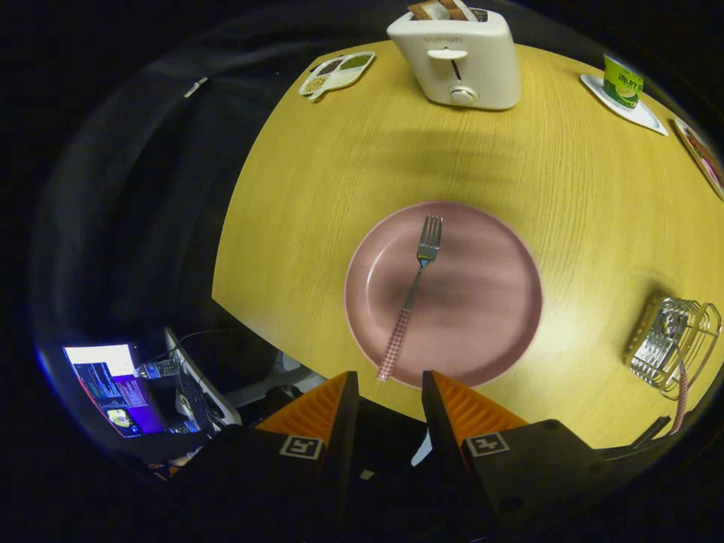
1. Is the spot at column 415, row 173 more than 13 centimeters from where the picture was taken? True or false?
True
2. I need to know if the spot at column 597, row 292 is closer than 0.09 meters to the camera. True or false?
False
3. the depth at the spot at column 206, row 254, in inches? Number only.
32
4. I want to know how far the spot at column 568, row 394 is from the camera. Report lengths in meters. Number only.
0.17
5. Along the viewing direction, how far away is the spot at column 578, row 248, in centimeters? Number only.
18
